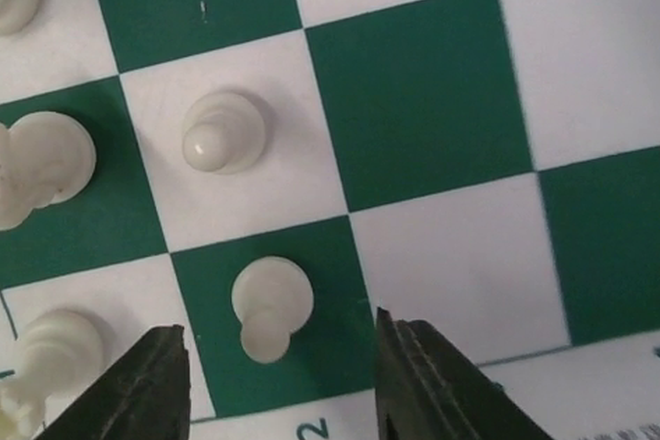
depth of the white pawn at (271, 309)
Approx. 114 millimeters.
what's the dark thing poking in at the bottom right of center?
it's one of the gripper's fingers.
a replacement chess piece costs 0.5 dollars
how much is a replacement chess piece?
a replacement chess piece costs 0.5 dollars.
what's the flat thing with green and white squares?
it's a chessboard.
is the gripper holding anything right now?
no, nothing
Please work out how wide the white pawn at (271, 309) is.
Approx. 15 millimeters.
